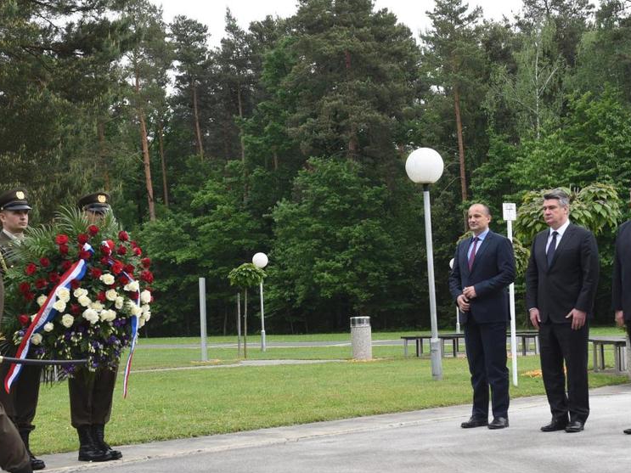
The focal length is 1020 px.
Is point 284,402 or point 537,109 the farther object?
point 537,109

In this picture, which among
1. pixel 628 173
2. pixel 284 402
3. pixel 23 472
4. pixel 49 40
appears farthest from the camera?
pixel 628 173

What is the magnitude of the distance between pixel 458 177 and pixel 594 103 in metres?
9.99

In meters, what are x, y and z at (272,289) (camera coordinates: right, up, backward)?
(-2.60, -3.21, -60.89)

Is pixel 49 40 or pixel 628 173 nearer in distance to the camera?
pixel 49 40

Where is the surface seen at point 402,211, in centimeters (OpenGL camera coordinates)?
(513, 151, -6035)

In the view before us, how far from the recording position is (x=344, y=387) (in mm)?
15384

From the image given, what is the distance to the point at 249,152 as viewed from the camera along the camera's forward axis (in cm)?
6583

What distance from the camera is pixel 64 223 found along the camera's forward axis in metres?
8.19

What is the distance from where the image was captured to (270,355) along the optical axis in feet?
98.0

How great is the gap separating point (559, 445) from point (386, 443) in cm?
143

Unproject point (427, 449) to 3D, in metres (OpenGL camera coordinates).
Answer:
(0.89, -1.70, -8.10)

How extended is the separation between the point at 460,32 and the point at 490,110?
490cm

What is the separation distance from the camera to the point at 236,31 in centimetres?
7128

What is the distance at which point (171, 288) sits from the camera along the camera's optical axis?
222ft

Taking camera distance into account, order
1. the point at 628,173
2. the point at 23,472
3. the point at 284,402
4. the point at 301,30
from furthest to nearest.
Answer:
the point at 301,30 > the point at 628,173 > the point at 284,402 > the point at 23,472

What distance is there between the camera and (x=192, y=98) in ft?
235

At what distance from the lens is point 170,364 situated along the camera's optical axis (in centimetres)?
2640

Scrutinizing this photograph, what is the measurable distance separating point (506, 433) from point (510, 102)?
1908 inches

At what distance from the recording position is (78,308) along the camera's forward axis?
7.82 m

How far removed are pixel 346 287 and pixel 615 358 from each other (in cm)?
4105

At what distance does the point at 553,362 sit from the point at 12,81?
17.5 metres

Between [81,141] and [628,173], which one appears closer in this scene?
[81,141]
